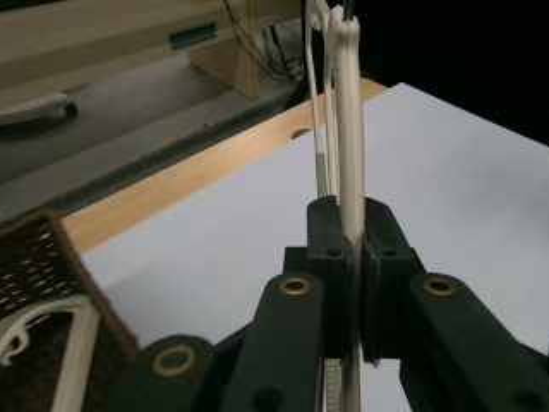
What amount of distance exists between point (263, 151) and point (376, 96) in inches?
9.80

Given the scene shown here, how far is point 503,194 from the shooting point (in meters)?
0.484

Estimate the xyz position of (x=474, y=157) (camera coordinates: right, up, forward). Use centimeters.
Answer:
(30.6, 7.5, 54.3)

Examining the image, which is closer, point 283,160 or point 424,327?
point 424,327

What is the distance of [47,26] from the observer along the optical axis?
1.214 meters

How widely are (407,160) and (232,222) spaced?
0.276 m

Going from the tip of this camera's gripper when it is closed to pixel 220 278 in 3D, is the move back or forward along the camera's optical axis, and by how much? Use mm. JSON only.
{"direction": "forward", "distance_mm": 298}

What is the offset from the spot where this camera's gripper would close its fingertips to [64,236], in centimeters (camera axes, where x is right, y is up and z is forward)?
(-18.3, -1.6, 19.3)

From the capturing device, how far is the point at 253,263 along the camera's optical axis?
1.389 ft

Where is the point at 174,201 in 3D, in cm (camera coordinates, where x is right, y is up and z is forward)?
(-13.6, 0.6, 52.5)

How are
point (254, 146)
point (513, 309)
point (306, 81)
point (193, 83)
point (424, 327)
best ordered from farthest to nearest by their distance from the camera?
point (193, 83), point (306, 81), point (254, 146), point (513, 309), point (424, 327)

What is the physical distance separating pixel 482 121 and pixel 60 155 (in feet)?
5.150

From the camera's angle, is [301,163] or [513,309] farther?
[301,163]

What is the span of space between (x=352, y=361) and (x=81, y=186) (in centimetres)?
155.6

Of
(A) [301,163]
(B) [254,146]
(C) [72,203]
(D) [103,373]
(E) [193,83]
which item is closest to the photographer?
(D) [103,373]

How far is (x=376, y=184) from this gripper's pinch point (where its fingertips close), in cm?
41.6

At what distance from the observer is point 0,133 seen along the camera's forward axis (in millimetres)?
1711

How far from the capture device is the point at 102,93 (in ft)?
6.361

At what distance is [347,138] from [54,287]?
0.367 m

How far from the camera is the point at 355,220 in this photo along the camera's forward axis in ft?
0.291

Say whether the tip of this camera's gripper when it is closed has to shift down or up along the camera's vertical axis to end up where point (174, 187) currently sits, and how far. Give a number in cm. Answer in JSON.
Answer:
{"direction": "up", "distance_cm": 3.3}

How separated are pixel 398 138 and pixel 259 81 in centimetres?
140.1

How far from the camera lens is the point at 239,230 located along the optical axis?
45.8cm

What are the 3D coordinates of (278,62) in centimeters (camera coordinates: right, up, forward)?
(2.6, 75.5, 196.4)

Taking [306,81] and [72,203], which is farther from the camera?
[306,81]

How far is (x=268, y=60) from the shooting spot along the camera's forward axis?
6.150 ft

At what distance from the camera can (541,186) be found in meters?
0.493
